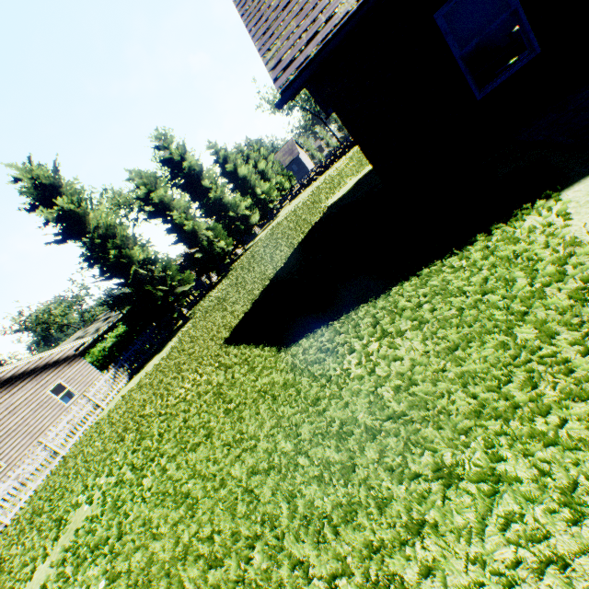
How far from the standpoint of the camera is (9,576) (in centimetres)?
625

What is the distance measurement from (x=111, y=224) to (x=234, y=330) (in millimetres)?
13042

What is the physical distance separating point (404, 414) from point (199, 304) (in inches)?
817

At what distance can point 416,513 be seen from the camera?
6.59 ft

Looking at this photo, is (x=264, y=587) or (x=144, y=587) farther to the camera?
(x=144, y=587)

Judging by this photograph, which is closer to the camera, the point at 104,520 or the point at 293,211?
the point at 104,520

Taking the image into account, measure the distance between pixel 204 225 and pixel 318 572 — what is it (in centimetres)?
2530

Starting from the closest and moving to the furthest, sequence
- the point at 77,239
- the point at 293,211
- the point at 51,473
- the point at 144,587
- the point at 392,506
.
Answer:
the point at 392,506 < the point at 144,587 < the point at 51,473 < the point at 77,239 < the point at 293,211

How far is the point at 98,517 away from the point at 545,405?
705 cm

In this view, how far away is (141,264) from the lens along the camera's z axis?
17.2m

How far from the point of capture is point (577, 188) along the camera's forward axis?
319 centimetres

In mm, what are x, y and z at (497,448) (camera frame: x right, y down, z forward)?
(1336, 1015, 1938)

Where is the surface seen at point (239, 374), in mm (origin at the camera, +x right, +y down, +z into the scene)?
(-1063, 1545, 5715)

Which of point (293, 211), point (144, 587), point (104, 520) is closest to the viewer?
point (144, 587)

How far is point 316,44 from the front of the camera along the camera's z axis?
5.31 meters

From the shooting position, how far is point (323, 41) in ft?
17.0

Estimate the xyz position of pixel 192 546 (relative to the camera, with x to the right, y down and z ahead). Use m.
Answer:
(-1.07, 2.64, 3.09)

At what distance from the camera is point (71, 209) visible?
15711mm

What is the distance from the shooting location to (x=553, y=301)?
242 centimetres

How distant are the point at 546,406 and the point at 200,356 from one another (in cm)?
827

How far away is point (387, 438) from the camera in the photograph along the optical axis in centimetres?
246

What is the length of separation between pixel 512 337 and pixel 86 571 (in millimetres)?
6383

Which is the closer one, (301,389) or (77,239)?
(301,389)
